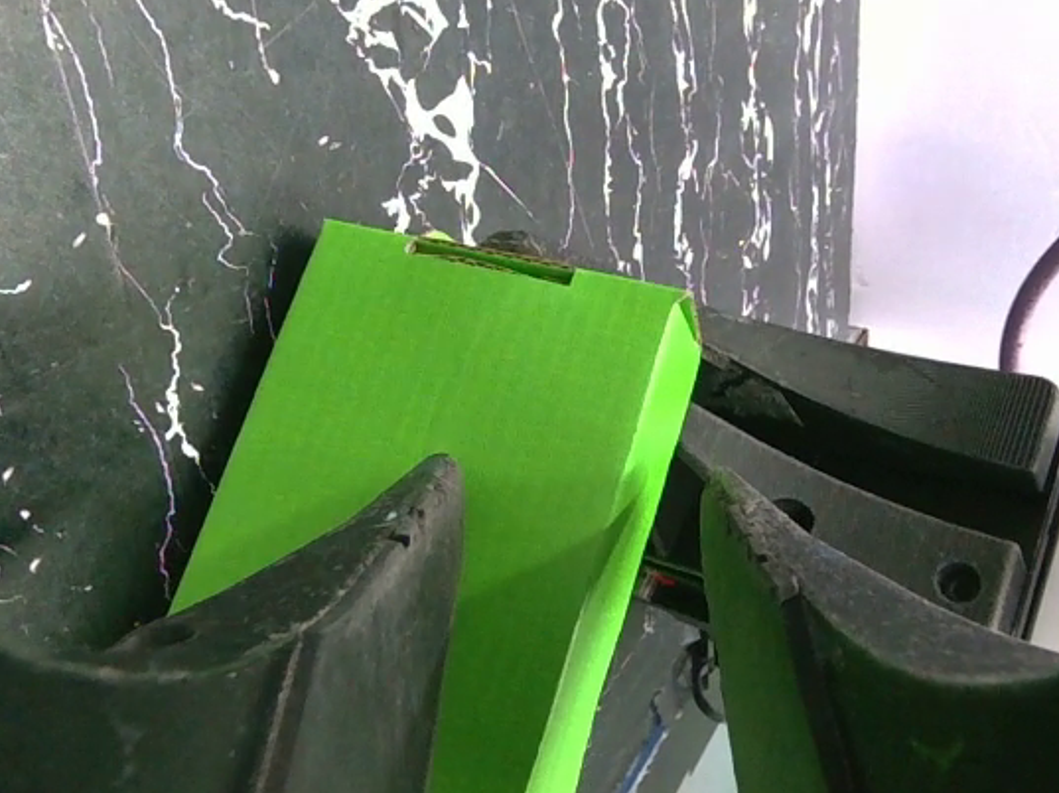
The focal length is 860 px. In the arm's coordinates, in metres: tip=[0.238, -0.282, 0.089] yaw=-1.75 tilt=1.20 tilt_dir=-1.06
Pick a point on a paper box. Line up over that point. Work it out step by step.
Paper box: pixel (505, 361)
Going straight down, the gripper lands at: (268, 415)
Offset right in the image: about 0.004 m
Offset up in the image: about 0.017 m
Image right, in the arm's axes = (cos(yaw), sin(yaw)) = (cos(-1.75), sin(-1.75)) = (-0.178, -0.984)
Image up, in the arm's axes = (-sin(yaw), cos(yaw)) = (0.984, -0.178)
Move = offset right * image right + offset up * image up = 0.004 * (-0.178, -0.984) + 0.017 * (0.984, -0.178) = (0.016, -0.007) m
Target = tip + move = (0.238, -0.282) + (0.016, -0.007) = (0.254, -0.289) m
Distance to move = sqrt(0.016^2 + (-0.007)^2) = 0.017 m
Lined up before moving (within 0.02 m)? 0.017 < 0.02, so yes
